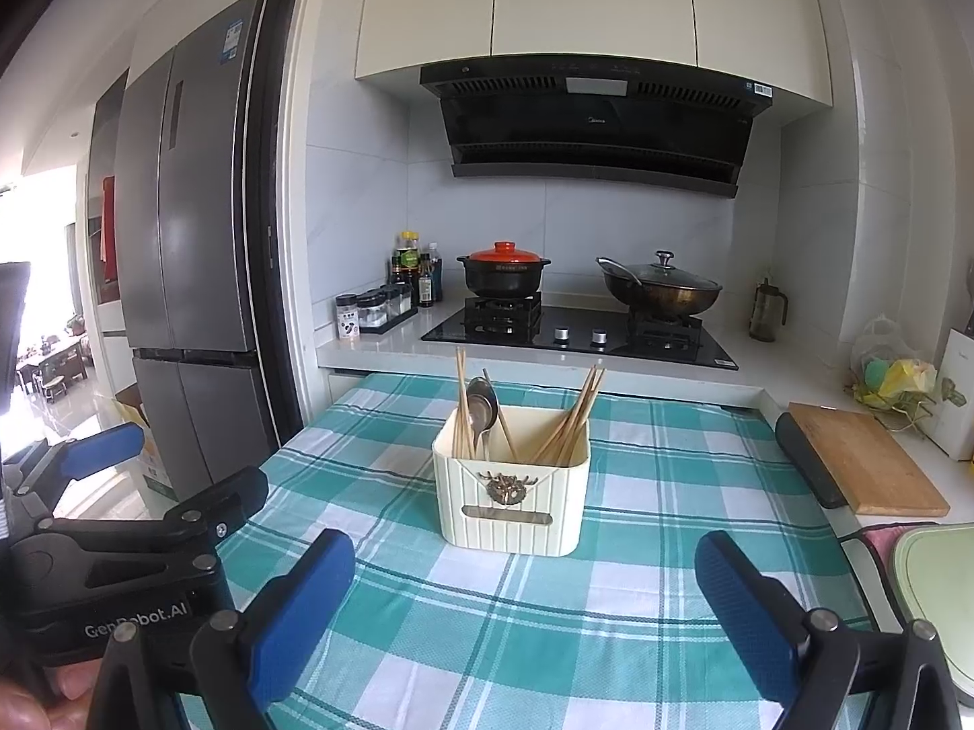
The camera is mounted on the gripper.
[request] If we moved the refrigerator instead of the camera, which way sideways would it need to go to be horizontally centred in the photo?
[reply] right
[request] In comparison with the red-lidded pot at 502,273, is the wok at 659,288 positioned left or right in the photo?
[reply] right
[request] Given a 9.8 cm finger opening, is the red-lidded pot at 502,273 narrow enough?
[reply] no
